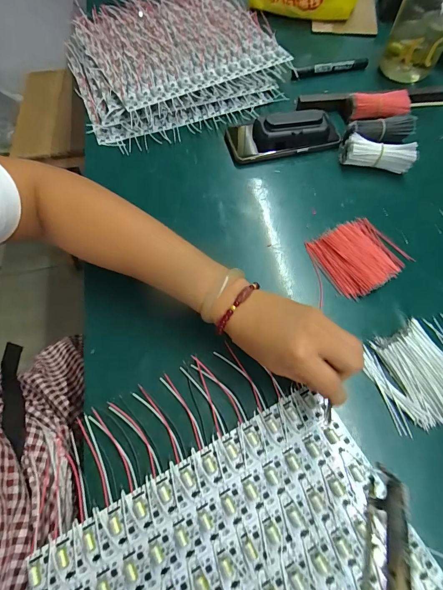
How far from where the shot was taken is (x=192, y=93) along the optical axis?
0.477 metres

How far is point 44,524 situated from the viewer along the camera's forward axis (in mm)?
298

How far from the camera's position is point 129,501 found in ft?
0.899

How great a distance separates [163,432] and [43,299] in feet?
3.568

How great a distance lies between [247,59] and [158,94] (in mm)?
161

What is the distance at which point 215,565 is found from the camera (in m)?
0.256

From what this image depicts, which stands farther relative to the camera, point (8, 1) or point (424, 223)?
point (8, 1)

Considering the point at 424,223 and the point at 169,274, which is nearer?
the point at 169,274

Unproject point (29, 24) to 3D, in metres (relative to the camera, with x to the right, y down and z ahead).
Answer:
(-0.656, -0.924, 1.068)

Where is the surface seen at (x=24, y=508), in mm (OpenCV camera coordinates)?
(-167, 181, 265)

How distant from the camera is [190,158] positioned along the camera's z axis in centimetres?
45.6

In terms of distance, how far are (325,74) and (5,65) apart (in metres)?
1.266

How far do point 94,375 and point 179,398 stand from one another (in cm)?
9.0

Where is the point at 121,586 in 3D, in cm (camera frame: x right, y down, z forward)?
(-8.0, 23.2, 24.9)

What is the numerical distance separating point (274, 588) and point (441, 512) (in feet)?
0.513

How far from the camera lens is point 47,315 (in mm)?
1179

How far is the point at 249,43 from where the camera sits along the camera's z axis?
1.723ft

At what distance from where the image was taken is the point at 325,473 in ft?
0.933

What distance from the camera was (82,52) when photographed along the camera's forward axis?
1.765ft

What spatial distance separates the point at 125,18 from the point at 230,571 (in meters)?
0.792

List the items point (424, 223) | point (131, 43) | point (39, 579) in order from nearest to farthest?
point (39, 579) → point (424, 223) → point (131, 43)

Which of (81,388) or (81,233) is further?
(81,388)

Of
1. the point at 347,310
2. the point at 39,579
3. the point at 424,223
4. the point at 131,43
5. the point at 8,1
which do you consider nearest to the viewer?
the point at 39,579
